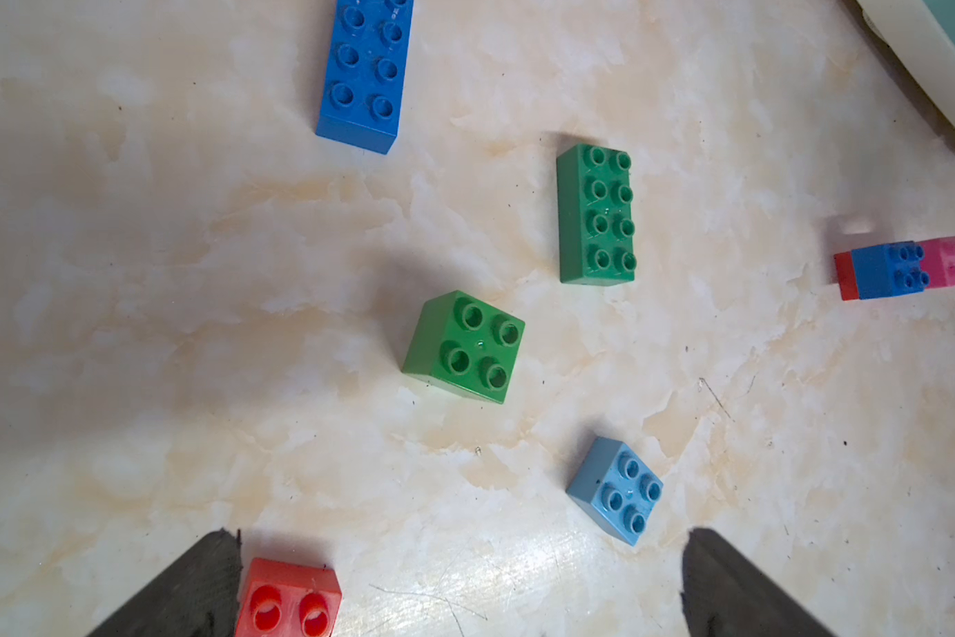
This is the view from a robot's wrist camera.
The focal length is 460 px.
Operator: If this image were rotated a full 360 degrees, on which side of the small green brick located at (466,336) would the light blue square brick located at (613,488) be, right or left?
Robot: right
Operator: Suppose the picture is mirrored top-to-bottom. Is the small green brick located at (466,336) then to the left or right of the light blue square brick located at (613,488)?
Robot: left
